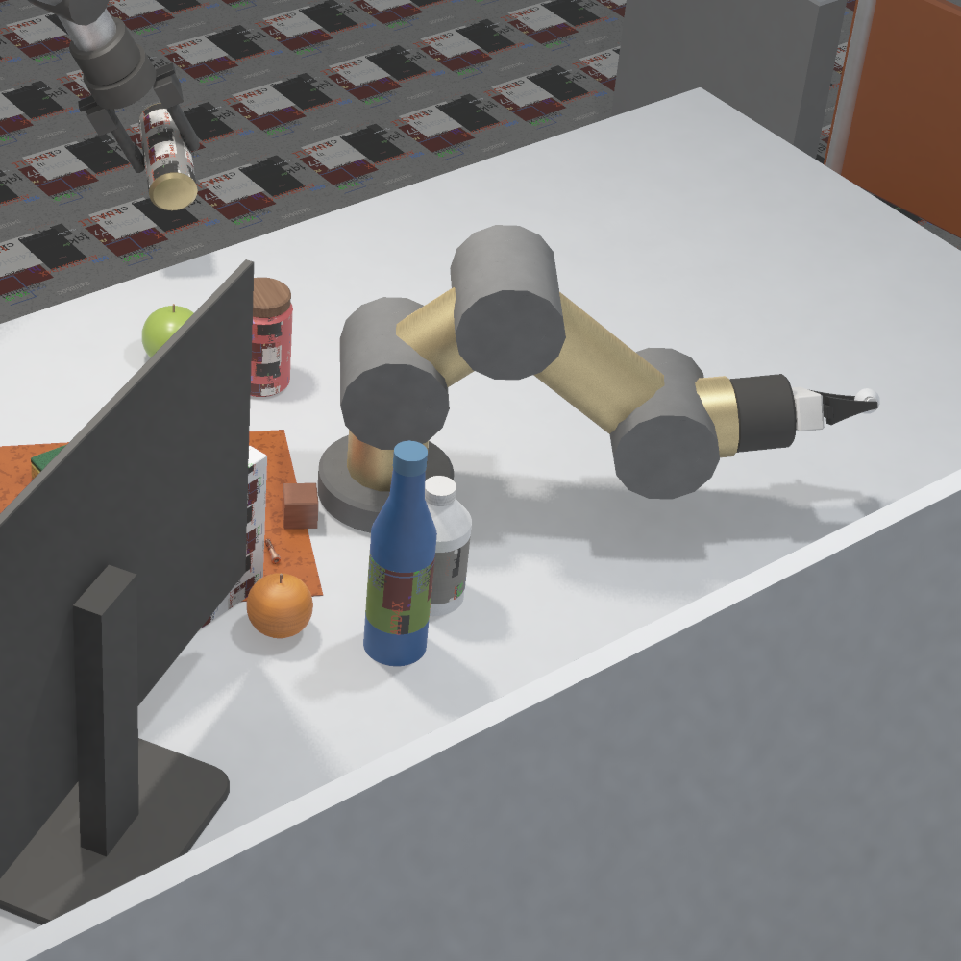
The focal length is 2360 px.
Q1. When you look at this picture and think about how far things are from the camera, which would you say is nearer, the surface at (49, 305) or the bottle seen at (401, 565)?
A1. The bottle seen at (401, 565) is nearer.

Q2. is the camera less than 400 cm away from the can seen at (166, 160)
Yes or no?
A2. Yes

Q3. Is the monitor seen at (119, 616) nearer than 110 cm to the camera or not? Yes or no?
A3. No

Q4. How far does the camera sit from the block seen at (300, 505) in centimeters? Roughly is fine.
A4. Around 233 cm.

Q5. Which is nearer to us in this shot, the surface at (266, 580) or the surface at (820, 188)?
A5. The surface at (266, 580), I think.

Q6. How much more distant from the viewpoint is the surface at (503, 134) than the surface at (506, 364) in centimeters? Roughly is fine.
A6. Around 243 cm, I think.

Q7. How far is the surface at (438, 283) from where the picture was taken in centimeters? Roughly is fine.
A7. It's about 272 cm away.

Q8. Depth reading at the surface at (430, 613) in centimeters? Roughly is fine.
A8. Around 226 cm.

